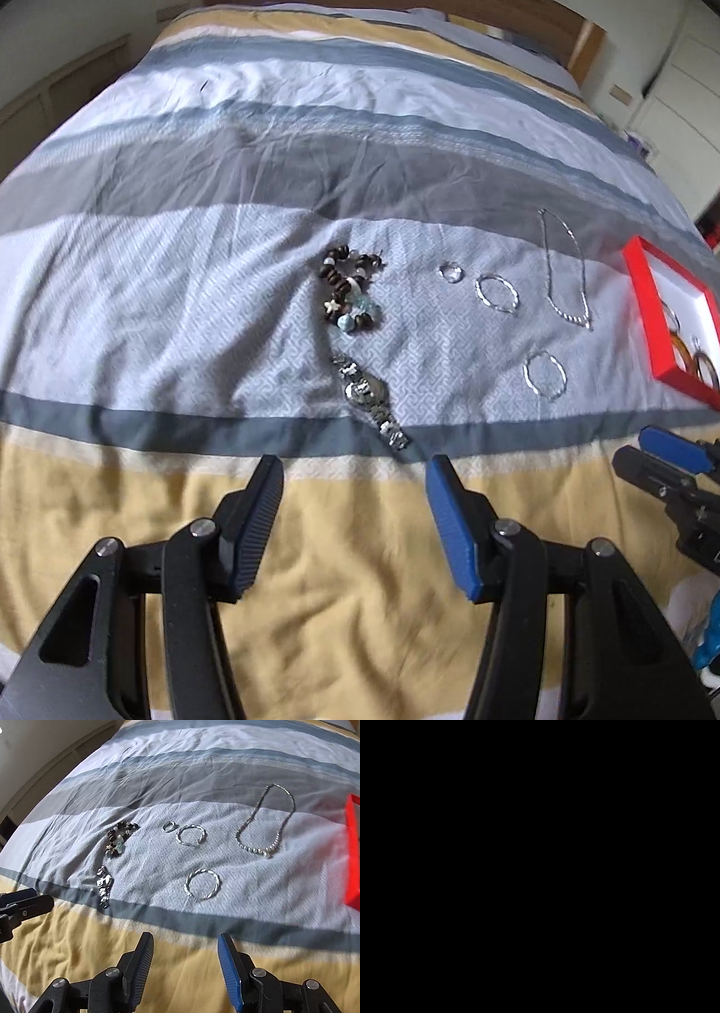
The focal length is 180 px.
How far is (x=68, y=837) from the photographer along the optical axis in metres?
0.33

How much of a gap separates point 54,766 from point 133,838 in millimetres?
1426

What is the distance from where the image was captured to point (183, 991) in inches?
5.63

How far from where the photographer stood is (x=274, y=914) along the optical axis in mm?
164

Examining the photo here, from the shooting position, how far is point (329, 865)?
0.18 m

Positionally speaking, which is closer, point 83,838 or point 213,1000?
point 213,1000

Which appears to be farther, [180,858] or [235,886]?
[180,858]

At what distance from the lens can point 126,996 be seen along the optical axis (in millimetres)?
60

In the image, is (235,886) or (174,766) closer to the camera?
(235,886)

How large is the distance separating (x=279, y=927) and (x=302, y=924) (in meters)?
0.03

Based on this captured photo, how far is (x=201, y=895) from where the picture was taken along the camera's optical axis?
0.649ft

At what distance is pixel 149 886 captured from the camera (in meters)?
0.22

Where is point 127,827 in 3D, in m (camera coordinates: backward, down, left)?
(-0.297, -0.067, 0.088)

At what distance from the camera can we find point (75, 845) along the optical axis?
0.30m

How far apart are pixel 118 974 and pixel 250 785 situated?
0.33 meters

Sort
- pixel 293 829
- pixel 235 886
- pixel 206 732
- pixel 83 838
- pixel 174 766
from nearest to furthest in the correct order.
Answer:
pixel 235 886
pixel 293 829
pixel 83 838
pixel 174 766
pixel 206 732

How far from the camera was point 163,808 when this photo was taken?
30.3cm

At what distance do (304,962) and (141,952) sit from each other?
0.15m

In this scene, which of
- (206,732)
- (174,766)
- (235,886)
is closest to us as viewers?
(235,886)

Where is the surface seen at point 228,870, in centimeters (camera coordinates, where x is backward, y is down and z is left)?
(-20.6, 0.4, -5.5)

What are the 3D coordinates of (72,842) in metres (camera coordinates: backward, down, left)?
(-0.317, -0.053, 0.210)

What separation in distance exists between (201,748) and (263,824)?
35.0cm

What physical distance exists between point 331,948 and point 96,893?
299mm
